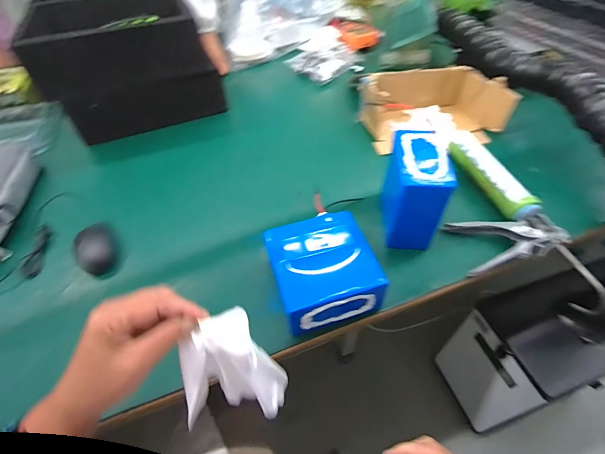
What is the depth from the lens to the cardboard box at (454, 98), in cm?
79.1
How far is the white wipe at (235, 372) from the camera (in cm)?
31.8
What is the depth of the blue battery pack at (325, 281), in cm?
50.7
